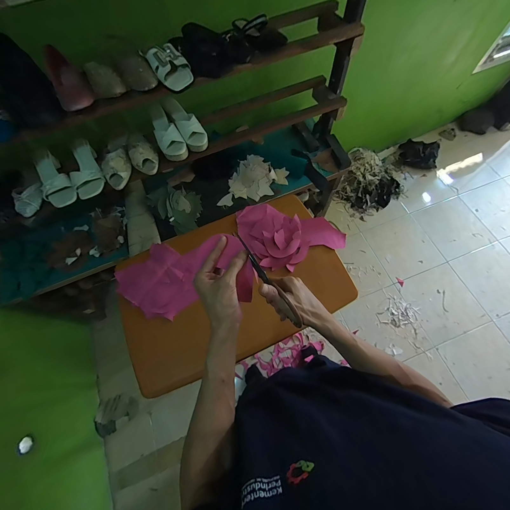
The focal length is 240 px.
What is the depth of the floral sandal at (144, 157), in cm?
83.8
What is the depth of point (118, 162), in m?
0.793
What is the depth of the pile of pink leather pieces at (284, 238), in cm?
90.1
